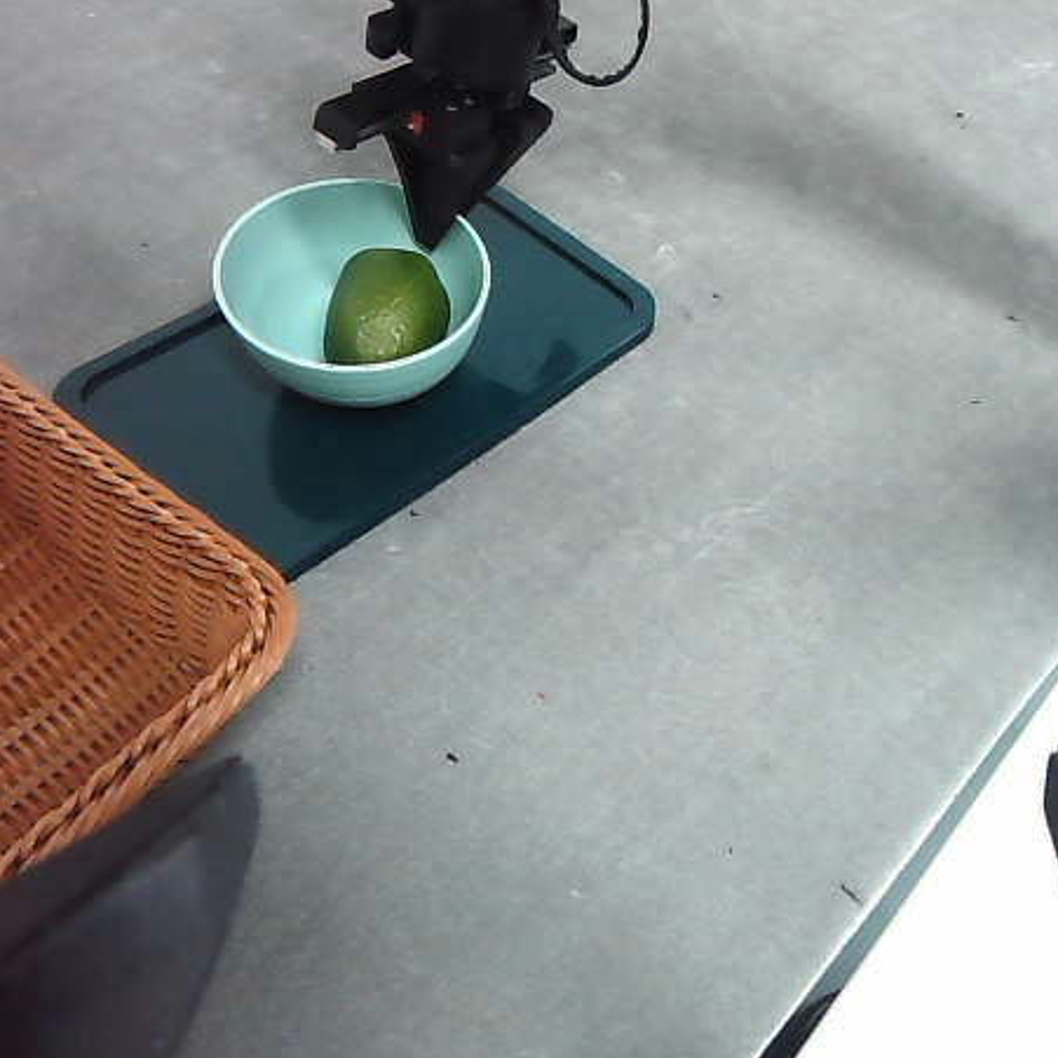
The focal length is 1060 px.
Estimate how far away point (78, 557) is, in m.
0.43
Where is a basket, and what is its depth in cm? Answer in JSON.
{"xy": [130, 622], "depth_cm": 42.7}
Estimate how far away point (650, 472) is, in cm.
50.9
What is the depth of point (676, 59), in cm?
73.2
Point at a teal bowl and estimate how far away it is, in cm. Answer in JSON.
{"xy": [280, 254], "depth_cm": 50.9}
